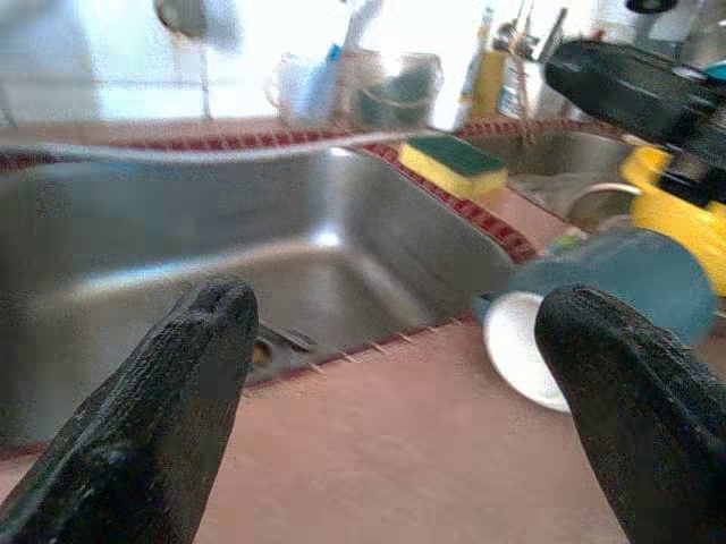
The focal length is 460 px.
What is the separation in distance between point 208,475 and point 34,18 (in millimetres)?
503

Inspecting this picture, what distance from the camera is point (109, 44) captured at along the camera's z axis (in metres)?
0.449

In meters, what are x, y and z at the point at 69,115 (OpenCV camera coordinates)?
(-0.303, -0.157, 0.465)

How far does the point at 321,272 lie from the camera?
22.91 inches

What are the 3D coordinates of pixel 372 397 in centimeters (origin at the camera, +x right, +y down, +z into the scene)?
(0.3, 6.5, 23.0)

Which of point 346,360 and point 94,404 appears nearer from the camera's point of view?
point 94,404

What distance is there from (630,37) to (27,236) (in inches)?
35.07

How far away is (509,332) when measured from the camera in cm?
22.7

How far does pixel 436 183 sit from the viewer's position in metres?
0.463

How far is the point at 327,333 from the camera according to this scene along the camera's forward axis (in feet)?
1.636

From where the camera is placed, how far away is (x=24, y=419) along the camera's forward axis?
332 mm

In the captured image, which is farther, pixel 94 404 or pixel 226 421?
pixel 226 421

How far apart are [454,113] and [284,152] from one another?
0.785ft

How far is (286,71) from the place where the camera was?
1.674ft

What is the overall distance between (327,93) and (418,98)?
106 mm

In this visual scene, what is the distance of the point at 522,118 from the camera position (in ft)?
2.325

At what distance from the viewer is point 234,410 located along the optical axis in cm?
8.9

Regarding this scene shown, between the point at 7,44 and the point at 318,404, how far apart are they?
1.455 feet

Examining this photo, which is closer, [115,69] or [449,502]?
[449,502]

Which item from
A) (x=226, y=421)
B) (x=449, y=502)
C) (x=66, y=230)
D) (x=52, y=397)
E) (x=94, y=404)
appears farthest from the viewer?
(x=66, y=230)

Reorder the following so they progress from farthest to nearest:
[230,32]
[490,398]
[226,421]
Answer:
[230,32]
[490,398]
[226,421]

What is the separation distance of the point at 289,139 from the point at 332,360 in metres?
0.347

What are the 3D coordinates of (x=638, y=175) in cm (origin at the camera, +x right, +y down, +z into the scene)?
(19.7, -6.8, 33.2)
